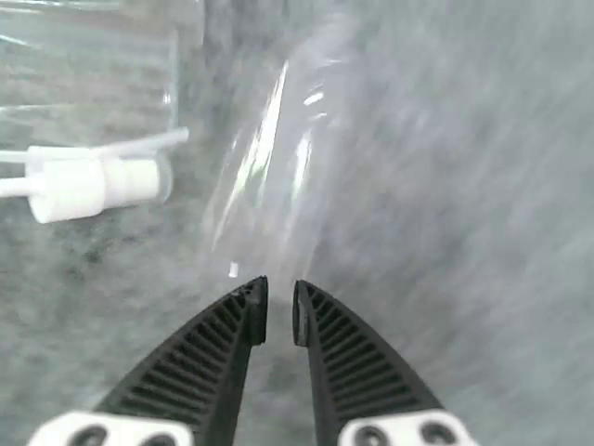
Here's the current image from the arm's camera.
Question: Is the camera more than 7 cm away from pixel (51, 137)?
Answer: Yes.

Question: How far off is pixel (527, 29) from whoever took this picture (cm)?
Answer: ~20.8 cm.

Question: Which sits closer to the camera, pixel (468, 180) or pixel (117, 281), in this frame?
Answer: Pixel (117, 281).

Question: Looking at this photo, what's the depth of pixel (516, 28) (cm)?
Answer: ~20.7 cm.

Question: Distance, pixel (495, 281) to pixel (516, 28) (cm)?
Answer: ~12.4 cm.

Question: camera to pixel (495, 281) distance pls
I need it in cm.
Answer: ~18.5 cm.

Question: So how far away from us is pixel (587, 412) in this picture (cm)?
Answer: ~18.7 cm.

